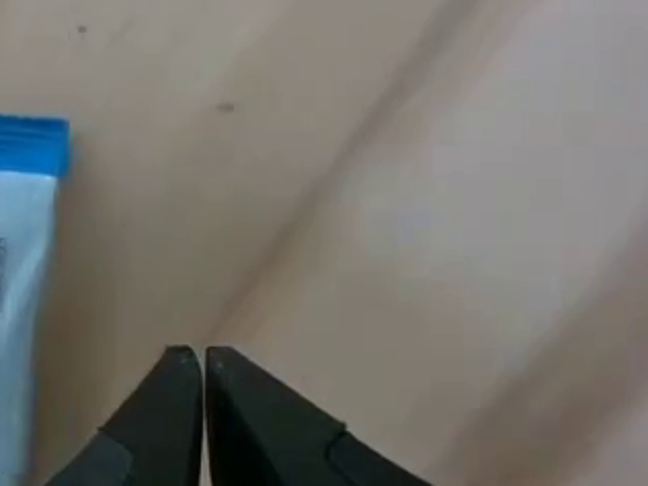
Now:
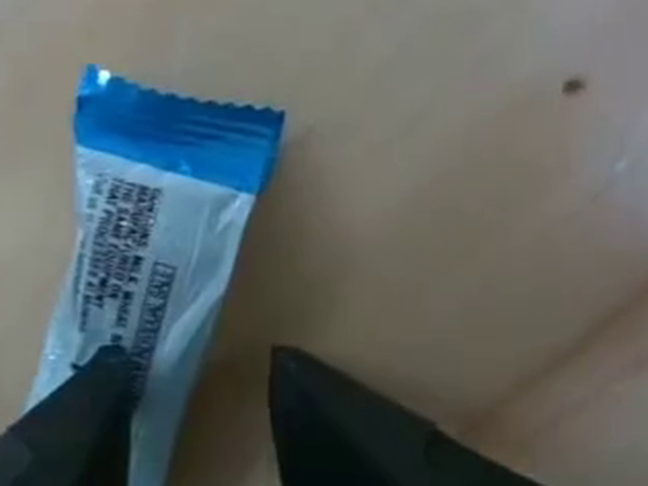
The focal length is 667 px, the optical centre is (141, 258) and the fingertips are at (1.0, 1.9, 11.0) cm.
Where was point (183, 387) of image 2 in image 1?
[23, 352]
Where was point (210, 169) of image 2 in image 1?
[21, 164]
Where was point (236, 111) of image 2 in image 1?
[33, 123]
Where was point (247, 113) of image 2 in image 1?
[40, 124]
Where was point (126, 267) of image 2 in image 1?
out of view
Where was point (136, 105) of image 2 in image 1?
out of view
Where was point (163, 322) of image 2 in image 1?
[1, 287]
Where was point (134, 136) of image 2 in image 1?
out of view
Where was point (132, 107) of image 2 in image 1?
out of view
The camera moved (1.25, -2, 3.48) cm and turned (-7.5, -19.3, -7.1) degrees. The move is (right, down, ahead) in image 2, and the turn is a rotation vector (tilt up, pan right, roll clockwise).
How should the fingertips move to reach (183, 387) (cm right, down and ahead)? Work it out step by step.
Match in image 1: (23, 352)
Lens distortion: small
With the camera's turn undone = (23, 352) rotated by (7.5, 19.3, 7.1) degrees = (244, 262)
Disparity in y = 262 - 387 = -125 px
Pixels from centre = 262 - 258 = 4 px
Depth = (focal length * move down - pixels from centre * move ahead) / disparity = (667 * (-2) - 4 * 3.48) / (-125) = (-1334 - 13.92) / (-125) = -1347.92 / (-125) = 10.8 cm
Right of the camera = (x - centre x) * depth / focal length = (183 - 141) * 10.8 / 667 = 0.7 cm
Down from the camera = (y - centre y) * depth / focal length = (387 - 258) * 10.8 / 667 = 2.1 cm
Offset = (right, down, depth) - fingertips = (0.7, 2.1, 10.8) - (1.0, 1.9, 11.0) = (-0.3, 0.2, -0.2) cm
Would the fingertips close on that exact spot? yes
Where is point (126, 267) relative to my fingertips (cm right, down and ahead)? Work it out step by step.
Match in image 1: out of view, so can't triangulate
Estimated depth ~ 9.8 cm
Right of the camera = (x - centre x) * depth / focal length = (126 - 141) * 9.8 / 667 = -0.2 cm
Down from the camera = (y - centre y) * depth / focal length = (267 - 258) * 9.8 / 667 = 0.1 cm
Offset = (right, down, depth) - fingertips = (-0.2, 0.1, 9.8) - (1.0, 1.9, 11.0) = (-1.2, -1.8, -1.2) cm
Would the fingertips close on that exact spot? no
